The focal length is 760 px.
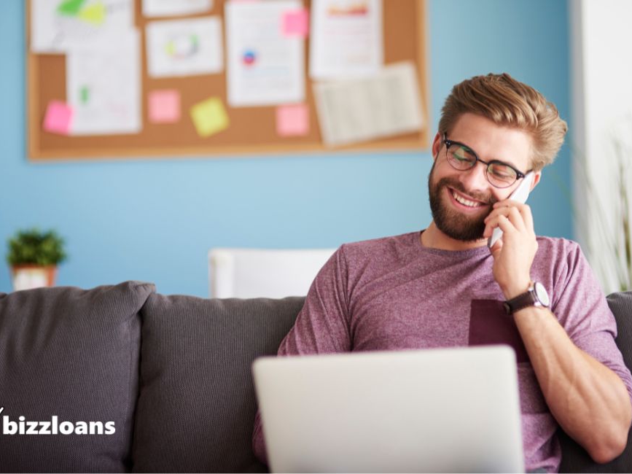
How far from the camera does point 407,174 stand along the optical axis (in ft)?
10.1

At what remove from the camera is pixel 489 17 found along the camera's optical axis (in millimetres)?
3022

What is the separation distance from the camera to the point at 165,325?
1.62 meters

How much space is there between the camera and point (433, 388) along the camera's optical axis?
2.96ft

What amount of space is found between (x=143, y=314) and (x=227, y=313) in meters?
0.19

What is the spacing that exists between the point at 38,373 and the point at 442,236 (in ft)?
2.89

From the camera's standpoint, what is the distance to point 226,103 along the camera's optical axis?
10.4 ft

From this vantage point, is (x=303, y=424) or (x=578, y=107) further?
(x=578, y=107)

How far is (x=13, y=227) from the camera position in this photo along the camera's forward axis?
3337 millimetres

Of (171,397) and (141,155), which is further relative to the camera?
(141,155)

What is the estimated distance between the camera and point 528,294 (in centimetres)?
137

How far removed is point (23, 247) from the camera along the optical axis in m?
2.98

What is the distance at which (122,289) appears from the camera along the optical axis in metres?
1.64

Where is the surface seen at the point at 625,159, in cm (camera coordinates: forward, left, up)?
(269, -110, 28)

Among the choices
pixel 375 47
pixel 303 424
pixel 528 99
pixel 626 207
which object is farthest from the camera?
pixel 375 47

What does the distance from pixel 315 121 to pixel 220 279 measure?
118 cm

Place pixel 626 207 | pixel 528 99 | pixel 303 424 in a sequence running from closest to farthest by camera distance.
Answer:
1. pixel 303 424
2. pixel 528 99
3. pixel 626 207

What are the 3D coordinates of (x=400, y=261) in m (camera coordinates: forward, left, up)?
(1.59, -0.18, -0.05)

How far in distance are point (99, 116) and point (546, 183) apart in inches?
74.5

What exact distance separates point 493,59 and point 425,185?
22.3 inches

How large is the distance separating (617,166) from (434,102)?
752 millimetres

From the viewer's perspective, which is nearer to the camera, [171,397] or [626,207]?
[171,397]

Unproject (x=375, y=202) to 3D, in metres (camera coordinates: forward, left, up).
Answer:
(3.10, -0.24, 0.14)
